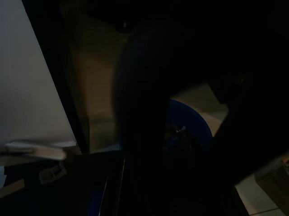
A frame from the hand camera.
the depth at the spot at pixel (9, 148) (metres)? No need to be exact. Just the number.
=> 0.58
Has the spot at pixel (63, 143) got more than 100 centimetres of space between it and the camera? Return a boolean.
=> False
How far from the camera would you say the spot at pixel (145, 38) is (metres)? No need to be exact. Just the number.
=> 0.08
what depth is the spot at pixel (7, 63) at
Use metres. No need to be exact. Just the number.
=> 0.35
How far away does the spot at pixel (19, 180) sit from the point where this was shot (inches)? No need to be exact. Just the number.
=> 23
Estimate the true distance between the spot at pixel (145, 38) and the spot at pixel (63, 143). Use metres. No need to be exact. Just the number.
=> 0.63
